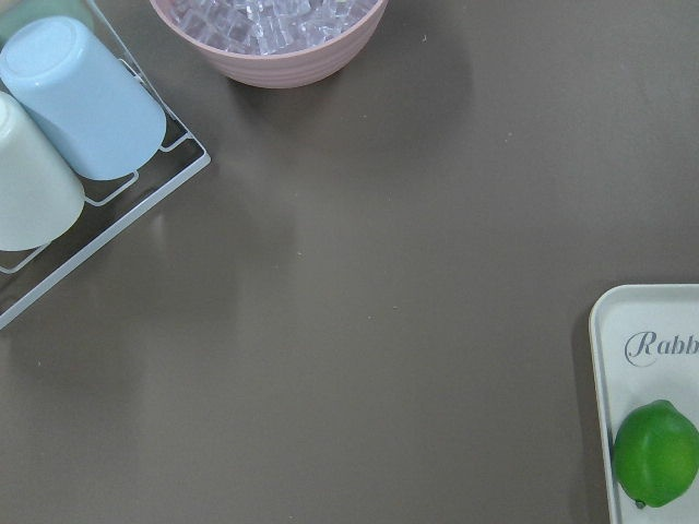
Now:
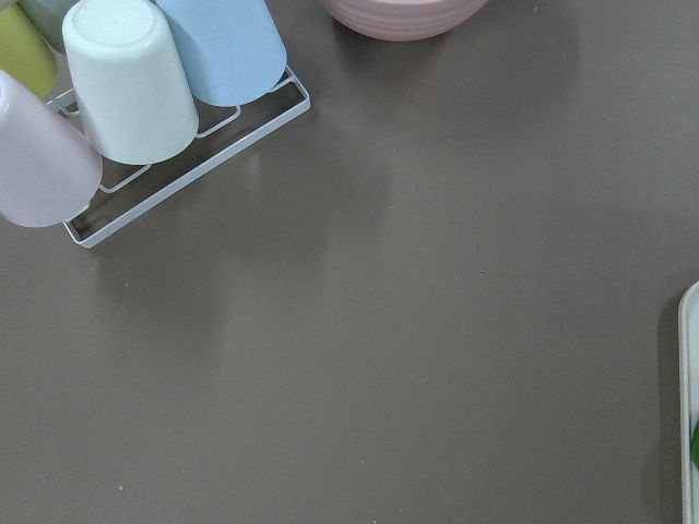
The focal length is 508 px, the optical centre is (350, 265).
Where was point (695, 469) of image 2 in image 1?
[618, 484]
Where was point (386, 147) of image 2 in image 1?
[289, 193]
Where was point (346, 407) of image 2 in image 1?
[271, 463]
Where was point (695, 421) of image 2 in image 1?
[615, 433]
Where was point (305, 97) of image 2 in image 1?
[203, 152]
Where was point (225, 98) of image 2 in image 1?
[104, 173]
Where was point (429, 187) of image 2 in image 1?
[335, 228]
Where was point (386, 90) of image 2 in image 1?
[284, 135]
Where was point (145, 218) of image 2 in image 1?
[53, 293]
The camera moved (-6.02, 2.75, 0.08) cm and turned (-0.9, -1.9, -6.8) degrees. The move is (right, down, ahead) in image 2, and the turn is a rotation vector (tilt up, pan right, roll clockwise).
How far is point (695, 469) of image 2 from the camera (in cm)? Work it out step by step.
Match in image 1: (618, 484)
Lens distortion: small
Corrected for the turn = (618, 484) rotated by (0.9, 1.9, 6.8) degrees = (610, 510)
Parallax in x = 610 − 695 = -85 px
Pixels from centre = 610 − 350 = 260 px
Depth = (focal length × move right − pixels from centre × move ahead) / parallax = (508 × (-6.02) − 260 × 0.08) / (-85) = (-3058.16 − 20.8) / (-85) = -3078.96 / (-85) = 36.2 cm
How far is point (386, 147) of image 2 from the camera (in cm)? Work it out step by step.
Match in image 1: (289, 193)
Lens distortion: small
Corrected for the turn = (289, 193) rotated by (0.9, 1.9, 6.8) degrees = (315, 179)
Parallax in x = 315 − 386 = -71 px
Pixels from centre = 315 − 350 = -35 px
Depth = (focal length × move right − pixels from centre × move ahead) / parallax = (508 × (-6.02) − (-35) × 0.08) / (-71) = (-3058.16 − (-2.8)) / (-71) = -3055.36 / (-71) = 43.0 cm
